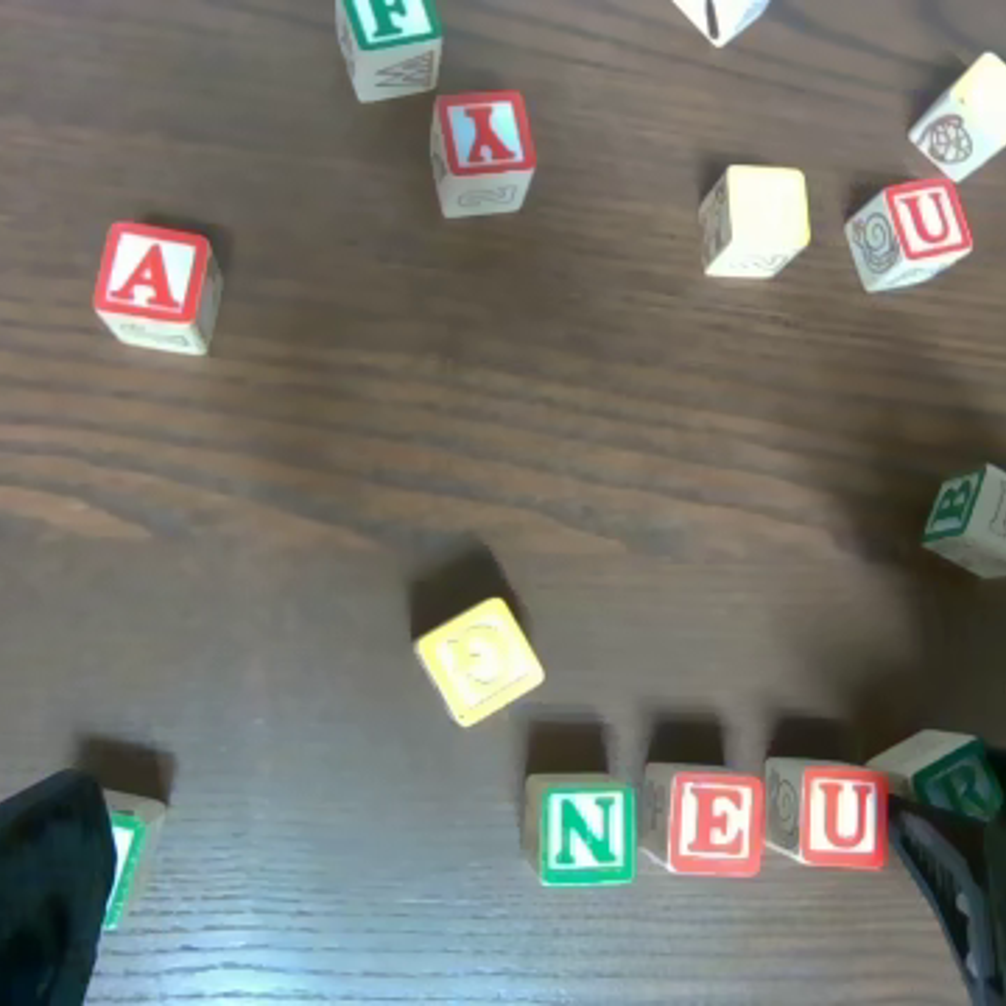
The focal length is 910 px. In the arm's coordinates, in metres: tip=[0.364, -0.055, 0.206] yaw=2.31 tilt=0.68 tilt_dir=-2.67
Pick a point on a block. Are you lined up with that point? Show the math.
Block: at (476, 655)
Going straight down, the gripper lands at: (402, 727)
Gap right in the image ~ 0.019 m
Gap up in the image ~ 0.023 m
Image right, in the arm's axes = (cos(yaw), sin(yaw)) = (cos(2.31), sin(2.31)) = (-0.674, 0.739)
Image up, in the arm's axes = (-sin(yaw), cos(yaw)) = (-0.739, -0.674)
Move = gap right * image right + gap up * image up = 0.019 * (-0.674, 0.739) + 0.023 * (-0.739, -0.674) = (-0.030, -0.001) m
New position = tip + move = (0.364, -0.055) + (-0.030, -0.001) = (0.334, -0.056) m
Length of the move = sqrt((-0.030)**2 + (-0.001)**2) = 0.030 m
Lined up (within 0.02 m)? 0.030 >= 0.02, so no
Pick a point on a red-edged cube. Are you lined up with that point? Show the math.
Red-edged cube: at (700, 800)
Going straight down, the gripper lands at: (402, 727)
Gap right in the image ~ 0.092 m
Gap up in the image ~ -0.021 m
Image right, in the arm's axes = (cos(yaw), sin(yaw)) = (cos(2.31), sin(2.31)) = (-0.674, 0.739)
Image up, in the arm's axes = (-sin(yaw), cos(yaw)) = (-0.739, -0.674)
Move = gap right * image right + gap up * image up = 0.092 * (-0.674, 0.739) + (-0.021) * (-0.739, -0.674) = (-0.046, 0.082) m
New position = tip + move = (0.364, -0.055) + (-0.046, 0.082) = (0.318, 0.027) m
Length of the move = sqrt((-0.046)**2 + 0.082**2) = 0.094 m
Lined up (within 0.02 m)? 0.094 >= 0.02, so no
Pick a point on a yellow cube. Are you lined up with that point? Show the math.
Yellow cube: at (755, 205)
Going straight down, the gripper lands at: (402, 727)
Gap right in the image ~ 0.114 m
Gap up in the image ~ 0.182 m
Image right, in the arm's axes = (cos(yaw), sin(yaw)) = (cos(2.31), sin(2.31)) = (-0.674, 0.739)
Image up, in the arm's axes = (-sin(yaw), cos(yaw)) = (-0.739, -0.674)
Move = gap right * image right + gap up * image up = 0.114 * (-0.674, 0.739) + 0.182 * (-0.739, -0.674) = (-0.211, -0.038) m
New position = tip + move = (0.364, -0.055) + (-0.211, -0.038) = (0.153, -0.093) m
Length of the move = sqrt((-0.211)**2 + (-0.038)**2) = 0.214 m
Lined up (within 0.02 m)? 0.214 >= 0.02, so no
